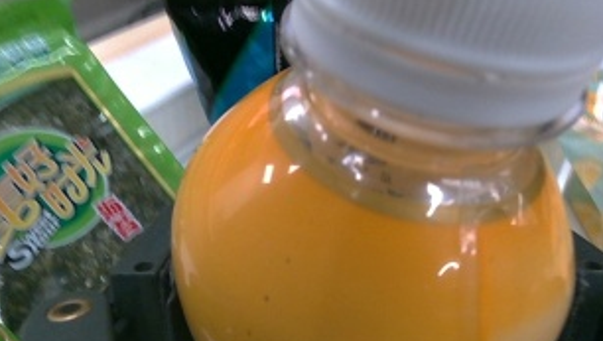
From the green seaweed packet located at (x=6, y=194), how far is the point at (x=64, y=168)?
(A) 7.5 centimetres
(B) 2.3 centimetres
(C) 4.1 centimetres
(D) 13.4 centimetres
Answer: B
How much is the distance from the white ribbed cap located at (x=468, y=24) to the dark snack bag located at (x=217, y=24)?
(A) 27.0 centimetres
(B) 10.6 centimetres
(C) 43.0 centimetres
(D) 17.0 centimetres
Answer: D
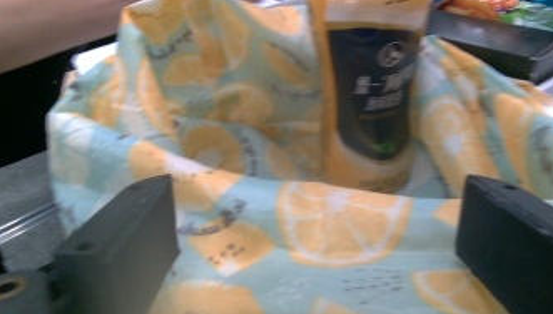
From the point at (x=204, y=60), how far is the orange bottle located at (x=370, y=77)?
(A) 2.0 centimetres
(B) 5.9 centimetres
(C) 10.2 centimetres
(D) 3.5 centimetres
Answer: C
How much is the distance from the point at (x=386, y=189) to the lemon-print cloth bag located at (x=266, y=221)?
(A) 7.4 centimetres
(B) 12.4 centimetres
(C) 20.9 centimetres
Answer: B
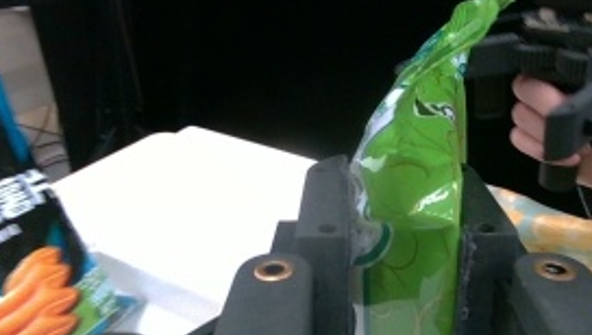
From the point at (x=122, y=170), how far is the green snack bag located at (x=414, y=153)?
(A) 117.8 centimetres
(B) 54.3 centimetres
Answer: B
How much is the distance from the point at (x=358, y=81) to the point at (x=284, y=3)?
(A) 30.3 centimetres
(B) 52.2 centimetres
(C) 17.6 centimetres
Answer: A
